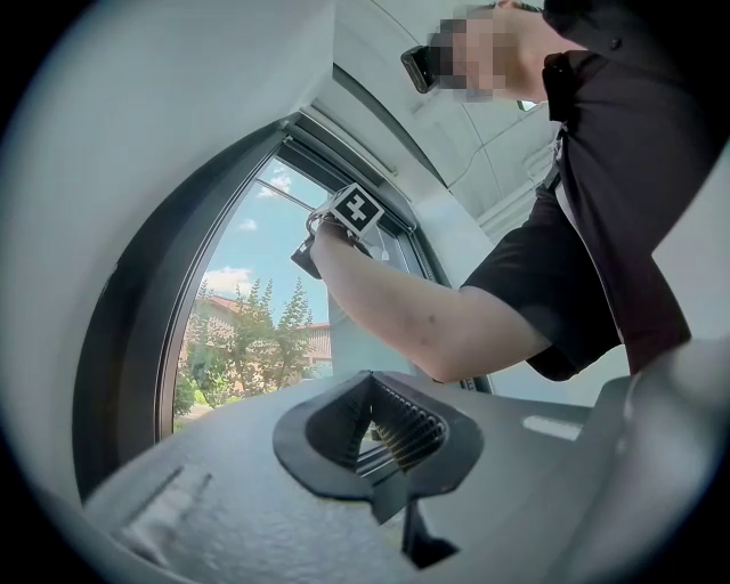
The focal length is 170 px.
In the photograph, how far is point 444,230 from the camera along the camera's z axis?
756mm

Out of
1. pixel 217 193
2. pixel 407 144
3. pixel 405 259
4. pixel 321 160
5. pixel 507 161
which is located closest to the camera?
pixel 217 193

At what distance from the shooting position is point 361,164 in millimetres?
1055

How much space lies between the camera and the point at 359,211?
0.244 metres

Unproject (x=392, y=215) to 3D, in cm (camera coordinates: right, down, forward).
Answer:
(11.2, -31.7, 71.3)

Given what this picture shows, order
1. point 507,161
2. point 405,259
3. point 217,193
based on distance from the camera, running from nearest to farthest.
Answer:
point 217,193 < point 405,259 < point 507,161

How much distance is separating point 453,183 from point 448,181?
0.209ft

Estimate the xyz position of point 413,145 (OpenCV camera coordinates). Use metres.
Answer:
(0.373, -1.148, 1.133)

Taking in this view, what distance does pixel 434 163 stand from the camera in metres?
1.257

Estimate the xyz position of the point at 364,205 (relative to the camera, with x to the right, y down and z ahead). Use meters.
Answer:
(-0.004, -0.124, 0.246)

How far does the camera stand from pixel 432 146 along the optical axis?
1.133m

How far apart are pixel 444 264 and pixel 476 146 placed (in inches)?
64.00

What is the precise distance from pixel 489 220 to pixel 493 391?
1921 millimetres

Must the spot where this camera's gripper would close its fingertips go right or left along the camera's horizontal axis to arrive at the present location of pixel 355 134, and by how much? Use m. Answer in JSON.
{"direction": "left", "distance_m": 0.087}

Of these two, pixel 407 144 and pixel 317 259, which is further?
pixel 407 144

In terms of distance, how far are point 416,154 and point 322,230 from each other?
1456mm

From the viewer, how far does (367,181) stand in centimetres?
60.9

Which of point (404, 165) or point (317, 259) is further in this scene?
point (404, 165)

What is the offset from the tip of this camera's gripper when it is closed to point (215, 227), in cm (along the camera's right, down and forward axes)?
(-19.8, -12.9, 5.8)

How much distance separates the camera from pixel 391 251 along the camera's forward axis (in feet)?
2.681

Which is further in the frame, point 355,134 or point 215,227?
point 355,134

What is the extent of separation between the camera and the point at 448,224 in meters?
0.746

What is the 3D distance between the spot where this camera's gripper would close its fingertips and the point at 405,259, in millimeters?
711

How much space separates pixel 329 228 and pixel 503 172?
244.3 centimetres

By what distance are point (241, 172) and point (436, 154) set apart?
1.571 m

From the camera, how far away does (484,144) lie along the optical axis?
4.073ft
